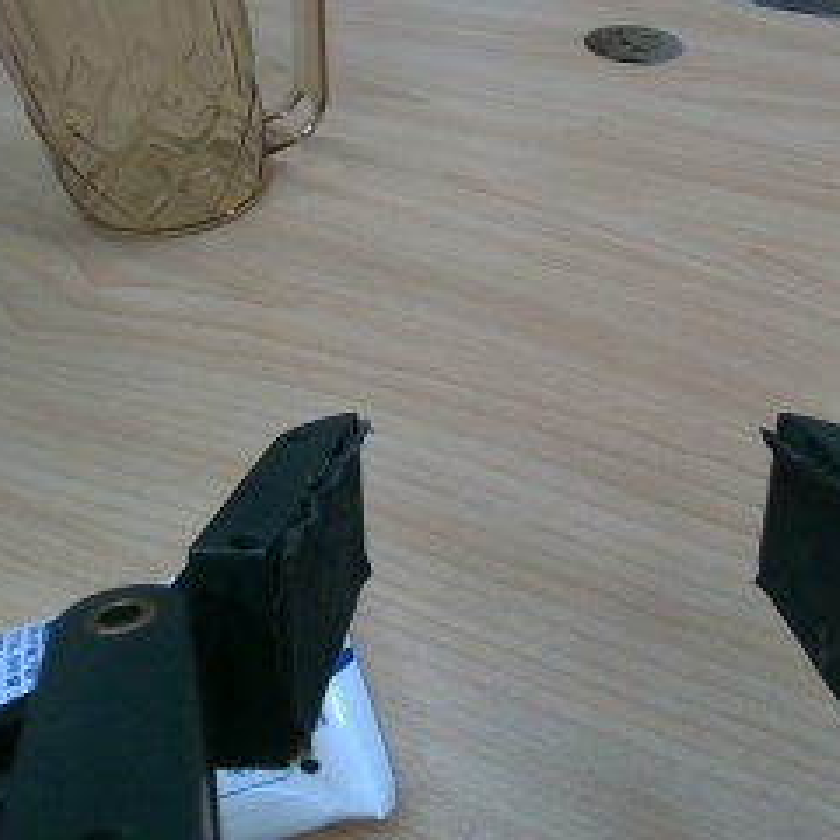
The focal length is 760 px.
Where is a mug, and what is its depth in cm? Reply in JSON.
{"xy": [131, 68], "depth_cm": 22.4}
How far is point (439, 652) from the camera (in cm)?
15.9
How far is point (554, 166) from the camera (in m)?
0.295
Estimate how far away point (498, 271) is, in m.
0.248
